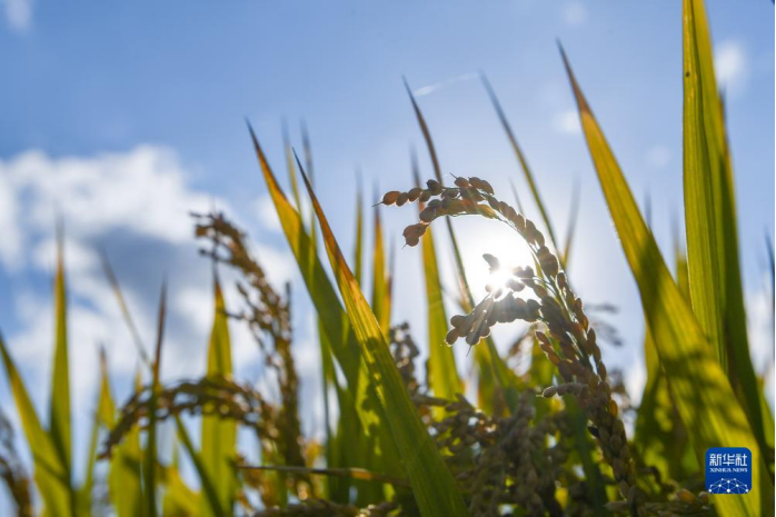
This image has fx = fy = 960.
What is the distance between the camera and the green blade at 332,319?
325 mm

